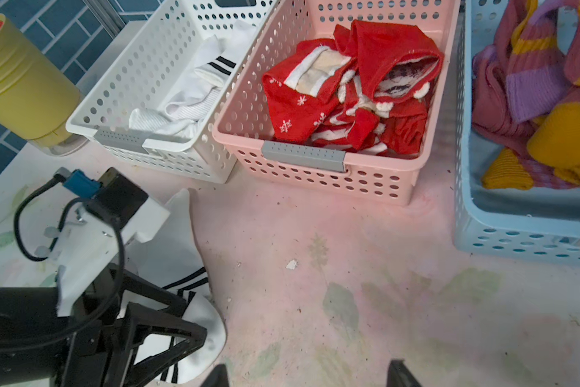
Relative to the sock near [168, 261], does the gripper go toward or away from it when sliding slightly left in the camera's view?

Toward

Moving sideways at a steady speed, the sock near [168, 261] would exit the picture slowest by heading which way, left or right?

Right

